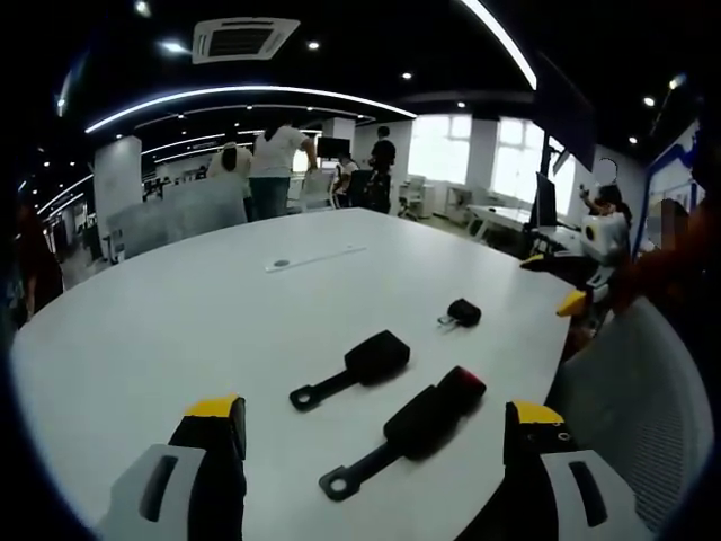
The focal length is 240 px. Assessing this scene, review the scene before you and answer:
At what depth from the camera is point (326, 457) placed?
188 millimetres

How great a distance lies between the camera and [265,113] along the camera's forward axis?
13.572 feet

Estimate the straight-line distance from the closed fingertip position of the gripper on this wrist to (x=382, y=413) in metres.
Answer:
0.15

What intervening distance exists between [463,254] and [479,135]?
4.22 meters

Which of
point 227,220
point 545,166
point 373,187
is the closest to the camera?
point 545,166

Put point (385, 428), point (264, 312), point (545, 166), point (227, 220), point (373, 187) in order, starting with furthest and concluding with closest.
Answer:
point (373, 187)
point (227, 220)
point (545, 166)
point (264, 312)
point (385, 428)

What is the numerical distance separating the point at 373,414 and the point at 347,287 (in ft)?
0.93

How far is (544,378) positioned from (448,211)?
14.952 ft

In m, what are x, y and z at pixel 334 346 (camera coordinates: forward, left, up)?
(0.331, 0.055, -0.083)

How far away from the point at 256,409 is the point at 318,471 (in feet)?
0.33

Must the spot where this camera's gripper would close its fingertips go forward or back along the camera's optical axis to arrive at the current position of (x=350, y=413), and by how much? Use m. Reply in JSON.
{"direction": "forward", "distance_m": 0.122}

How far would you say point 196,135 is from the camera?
3.73 metres

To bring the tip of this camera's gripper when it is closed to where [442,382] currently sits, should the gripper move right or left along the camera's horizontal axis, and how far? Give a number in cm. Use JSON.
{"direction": "right", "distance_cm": 7.7}

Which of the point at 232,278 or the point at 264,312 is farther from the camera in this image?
the point at 232,278

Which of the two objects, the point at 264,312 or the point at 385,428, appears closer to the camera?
the point at 385,428

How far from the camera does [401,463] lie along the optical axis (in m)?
0.19

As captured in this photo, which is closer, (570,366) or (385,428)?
(385,428)

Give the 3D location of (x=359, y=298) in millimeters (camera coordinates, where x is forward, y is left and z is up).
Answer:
(448, 24, -18)

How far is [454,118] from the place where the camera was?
3674mm

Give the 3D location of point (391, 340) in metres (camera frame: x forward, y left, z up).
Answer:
(0.302, -0.024, -0.068)

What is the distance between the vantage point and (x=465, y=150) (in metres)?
3.77

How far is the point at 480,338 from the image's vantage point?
0.36 m

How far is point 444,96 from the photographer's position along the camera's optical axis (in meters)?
3.13

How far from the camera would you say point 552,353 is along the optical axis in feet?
1.05

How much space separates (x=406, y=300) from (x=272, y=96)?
5.39 metres

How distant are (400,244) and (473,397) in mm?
579

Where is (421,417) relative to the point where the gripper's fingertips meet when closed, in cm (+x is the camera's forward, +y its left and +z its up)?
(9.0, -4.5, -6.8)
